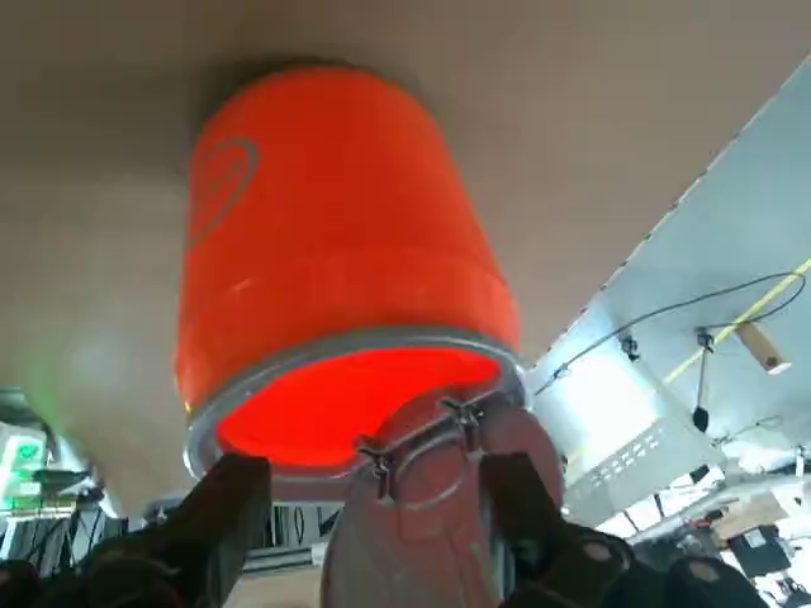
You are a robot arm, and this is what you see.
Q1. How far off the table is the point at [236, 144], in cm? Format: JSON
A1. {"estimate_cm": 7.1}

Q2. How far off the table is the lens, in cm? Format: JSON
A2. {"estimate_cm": 31.2}

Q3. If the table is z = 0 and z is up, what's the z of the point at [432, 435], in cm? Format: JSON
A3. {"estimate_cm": 19.6}

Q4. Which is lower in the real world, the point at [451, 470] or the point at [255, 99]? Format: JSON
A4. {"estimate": "point at [255, 99]"}

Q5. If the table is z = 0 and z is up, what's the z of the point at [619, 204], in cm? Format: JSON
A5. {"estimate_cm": 0.0}

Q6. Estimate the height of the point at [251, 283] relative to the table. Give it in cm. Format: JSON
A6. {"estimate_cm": 17.1}

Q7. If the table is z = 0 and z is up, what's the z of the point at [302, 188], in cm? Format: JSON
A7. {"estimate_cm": 12.7}

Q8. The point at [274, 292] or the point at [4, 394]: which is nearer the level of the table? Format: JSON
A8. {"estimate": "point at [4, 394]"}

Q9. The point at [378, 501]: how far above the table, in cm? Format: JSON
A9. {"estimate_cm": 21.8}

